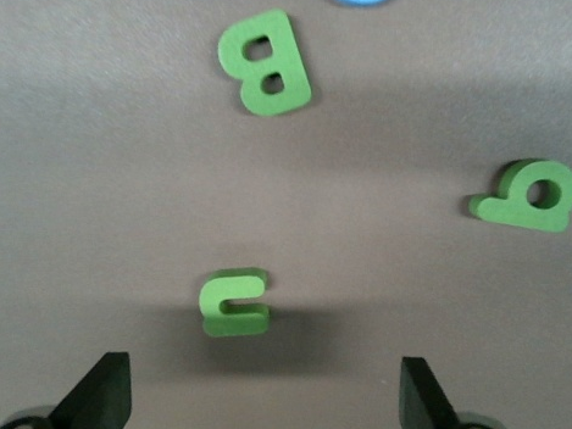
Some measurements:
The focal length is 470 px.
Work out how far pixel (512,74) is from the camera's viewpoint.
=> 156 mm
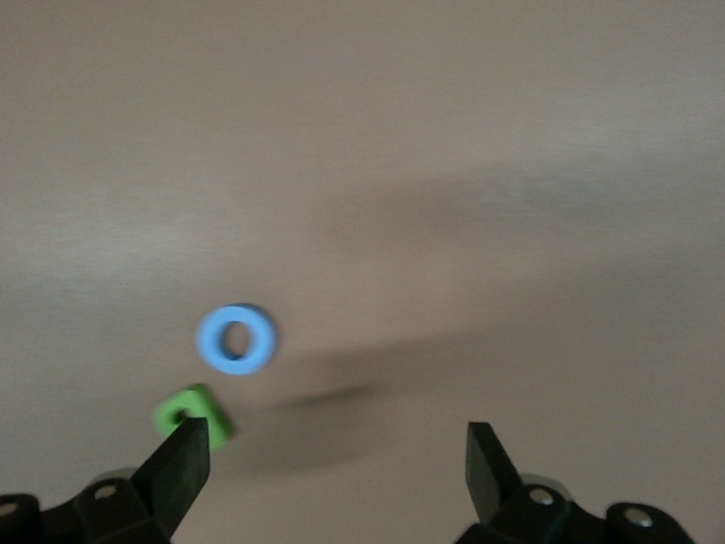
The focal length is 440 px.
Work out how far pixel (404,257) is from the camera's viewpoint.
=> 208 mm
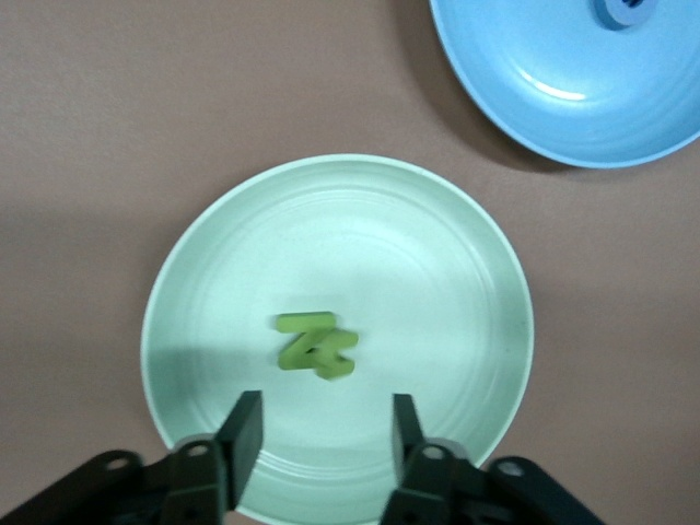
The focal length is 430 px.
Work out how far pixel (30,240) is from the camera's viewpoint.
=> 205 mm
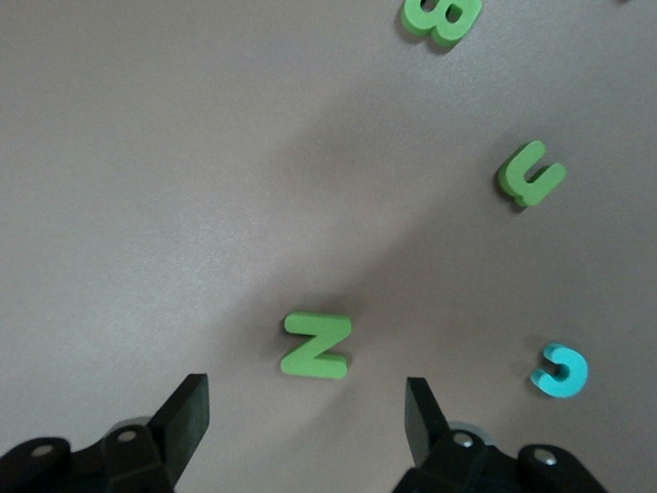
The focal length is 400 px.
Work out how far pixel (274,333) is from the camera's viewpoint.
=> 196 mm
